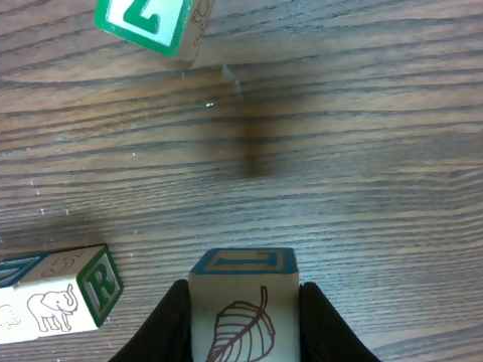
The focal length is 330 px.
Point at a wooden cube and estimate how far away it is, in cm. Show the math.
Pixel: (243, 280)
Opposite edges: (191, 305), (298, 305)
Size in pixels = 298 - 191 = 107 px
True size ~ 2.8 cm
Depth = focal length * true size / size in pixels = 330 * 2.8 / 107 = 8.6 cm
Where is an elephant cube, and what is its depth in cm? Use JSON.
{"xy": [70, 290], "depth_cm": 14.3}
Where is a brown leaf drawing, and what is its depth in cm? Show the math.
Pixel: (245, 331)
Opposite edges: (215, 323), (272, 323)
Size in pixels = 272 - 215 = 57 px
True size ~ 1.5 cm
Depth = focal length * true size / size in pixels = 330 * 1.5 / 57 = 8.7 cm
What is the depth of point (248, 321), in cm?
8.3
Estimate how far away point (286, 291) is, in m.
0.08
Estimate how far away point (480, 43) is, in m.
0.13
